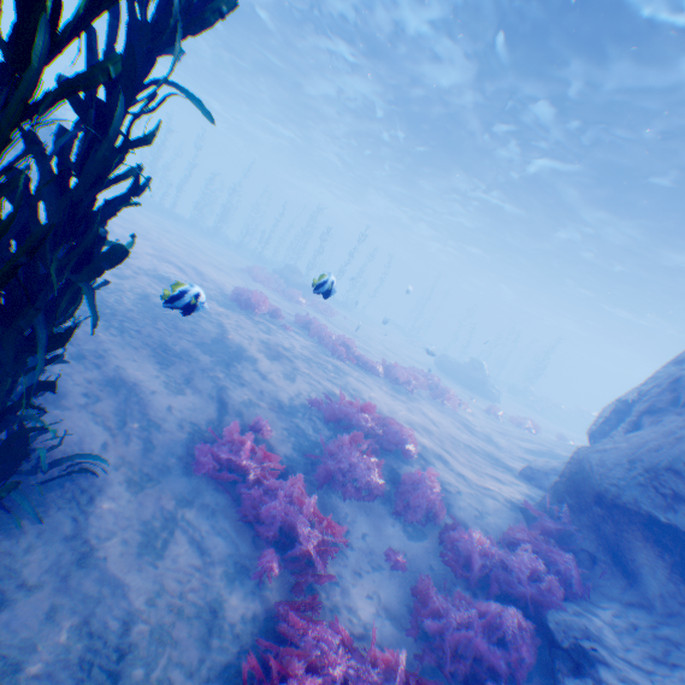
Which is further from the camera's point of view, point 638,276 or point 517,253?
point 517,253

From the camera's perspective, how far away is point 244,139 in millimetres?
50347

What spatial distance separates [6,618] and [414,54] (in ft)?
68.2

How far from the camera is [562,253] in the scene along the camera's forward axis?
102 ft

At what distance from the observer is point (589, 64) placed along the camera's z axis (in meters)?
12.6

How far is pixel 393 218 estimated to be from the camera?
2010 inches

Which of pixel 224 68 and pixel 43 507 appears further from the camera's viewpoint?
pixel 224 68

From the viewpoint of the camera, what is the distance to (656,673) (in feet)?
17.7

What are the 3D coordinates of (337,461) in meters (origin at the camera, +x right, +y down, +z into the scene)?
(-0.11, 2.29, 7.54)

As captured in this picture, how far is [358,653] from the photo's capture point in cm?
493

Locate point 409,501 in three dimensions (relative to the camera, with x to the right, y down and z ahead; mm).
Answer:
(1262, 2994, 7469)

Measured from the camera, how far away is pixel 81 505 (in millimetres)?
4743

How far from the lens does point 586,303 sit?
42673 mm

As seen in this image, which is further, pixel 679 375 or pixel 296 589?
pixel 679 375

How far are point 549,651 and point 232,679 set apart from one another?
448 centimetres

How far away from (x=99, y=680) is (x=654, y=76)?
1835 centimetres

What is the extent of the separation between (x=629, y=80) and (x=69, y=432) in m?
17.8

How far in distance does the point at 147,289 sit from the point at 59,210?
8.29 m

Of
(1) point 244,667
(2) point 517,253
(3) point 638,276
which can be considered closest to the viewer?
(1) point 244,667

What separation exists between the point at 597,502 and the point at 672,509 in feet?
3.53

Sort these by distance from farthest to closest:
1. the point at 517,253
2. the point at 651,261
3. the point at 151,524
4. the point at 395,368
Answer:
the point at 517,253, the point at 651,261, the point at 395,368, the point at 151,524

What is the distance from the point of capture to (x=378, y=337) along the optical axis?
29.5 metres

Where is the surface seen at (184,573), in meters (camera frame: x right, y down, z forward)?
(-1.98, 2.88, 4.87)
